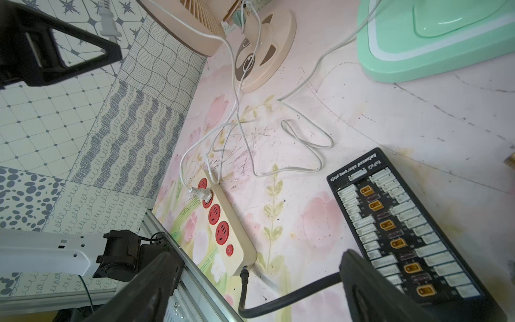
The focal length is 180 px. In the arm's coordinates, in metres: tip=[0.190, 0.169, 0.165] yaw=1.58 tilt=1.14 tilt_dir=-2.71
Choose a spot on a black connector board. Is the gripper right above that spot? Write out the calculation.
Black connector board: at (404, 237)
Going straight down, the gripper lands at: (353, 264)
Error right in the image ≈ 0.054 m
Error up in the image ≈ 0.021 m
Image right, in the arm's axes = (cos(yaw), sin(yaw)) = (cos(1.58), sin(1.58)) = (-0.009, 1.000)
Image up, in the arm's axes = (-sin(yaw), cos(yaw)) = (-1.000, -0.009)
Move = error right · image right + error up · image up = 0.054 · (-0.009, 1.000) + 0.021 · (-1.000, -0.009) = (-0.021, 0.054) m
New position = tip + move = (0.190, 0.169) + (-0.021, 0.054) = (0.169, 0.223) m
Distance to move = √((-0.021)² + 0.054²) = 0.058 m
Lined up (within 0.02 m)? 0.058 ≥ 0.02, so no
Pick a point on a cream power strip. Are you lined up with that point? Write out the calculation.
Cream power strip: at (223, 219)
Going straight down, the gripper lands at: (353, 264)
Error right in the image ≈ -0.202 m
Error up in the image ≈ 0.068 m
Image right, in the arm's axes = (cos(yaw), sin(yaw)) = (cos(1.58), sin(1.58)) = (-0.009, 1.000)
Image up, in the arm's axes = (-sin(yaw), cos(yaw)) = (-1.000, -0.009)
Move = error right · image right + error up · image up = -0.202 · (-0.009, 1.000) + 0.068 · (-1.000, -0.009) = (-0.066, -0.203) m
New position = tip + move = (0.190, 0.169) + (-0.066, -0.203) = (0.124, -0.034) m
Distance to move = √((-0.066)² + (-0.203)²) = 0.213 m
Lined up (within 0.02 m)? 0.213 ≥ 0.02, so no
